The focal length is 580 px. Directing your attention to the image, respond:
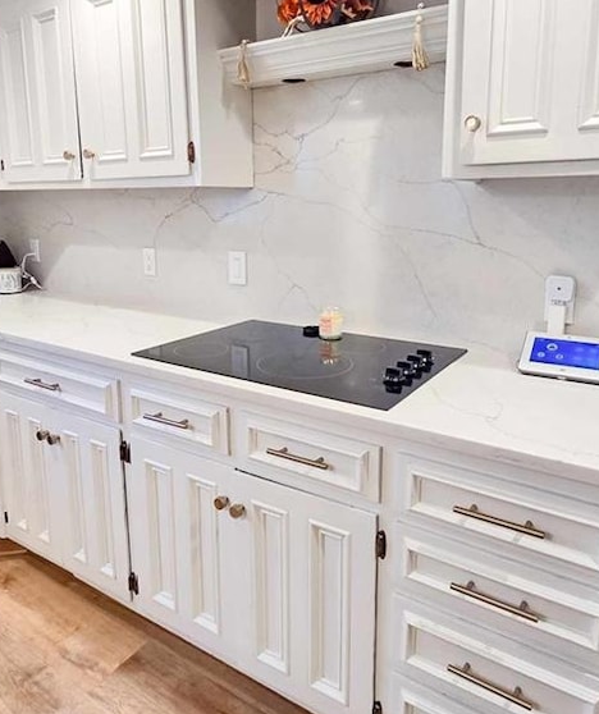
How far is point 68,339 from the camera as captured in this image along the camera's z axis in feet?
6.23

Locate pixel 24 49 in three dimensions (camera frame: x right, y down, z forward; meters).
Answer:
(-1.04, -1.17, 2.18)

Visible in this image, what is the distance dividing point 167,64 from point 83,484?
136 centimetres

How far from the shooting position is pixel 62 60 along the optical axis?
2.06 meters

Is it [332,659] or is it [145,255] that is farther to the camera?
[145,255]

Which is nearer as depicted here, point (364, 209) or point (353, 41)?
point (353, 41)

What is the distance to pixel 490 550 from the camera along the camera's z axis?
1.14m

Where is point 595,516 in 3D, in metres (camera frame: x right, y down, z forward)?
(0.51, 0.27, 1.01)

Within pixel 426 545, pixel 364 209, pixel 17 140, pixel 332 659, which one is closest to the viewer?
pixel 426 545

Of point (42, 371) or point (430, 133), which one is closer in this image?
point (430, 133)

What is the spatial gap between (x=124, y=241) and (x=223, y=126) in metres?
0.80

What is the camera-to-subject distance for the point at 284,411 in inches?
54.0

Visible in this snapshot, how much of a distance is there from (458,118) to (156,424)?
1.11 meters

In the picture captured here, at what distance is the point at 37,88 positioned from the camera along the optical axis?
86.0 inches

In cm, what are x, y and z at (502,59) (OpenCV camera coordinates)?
(43, -64, 122)

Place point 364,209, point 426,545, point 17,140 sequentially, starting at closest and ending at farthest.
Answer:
1. point 426,545
2. point 364,209
3. point 17,140

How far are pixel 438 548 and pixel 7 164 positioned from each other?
89.4 inches

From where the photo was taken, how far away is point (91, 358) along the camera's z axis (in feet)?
5.75

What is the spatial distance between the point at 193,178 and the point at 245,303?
494 mm

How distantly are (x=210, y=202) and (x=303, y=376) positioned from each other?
38.3 inches

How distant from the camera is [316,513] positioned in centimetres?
138

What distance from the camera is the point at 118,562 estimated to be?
1896mm

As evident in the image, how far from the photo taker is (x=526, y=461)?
104 cm
